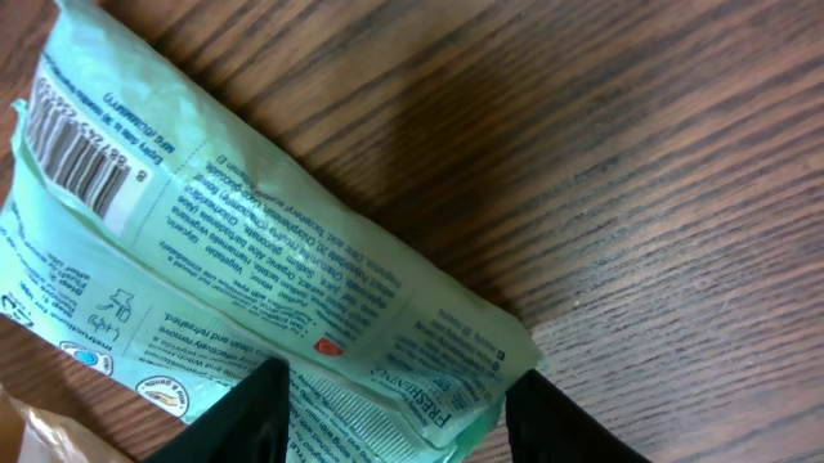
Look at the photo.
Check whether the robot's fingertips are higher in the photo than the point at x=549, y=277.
No.
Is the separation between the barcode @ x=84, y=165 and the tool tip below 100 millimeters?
Yes.
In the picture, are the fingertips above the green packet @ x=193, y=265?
No.
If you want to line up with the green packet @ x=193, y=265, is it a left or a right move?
Left.
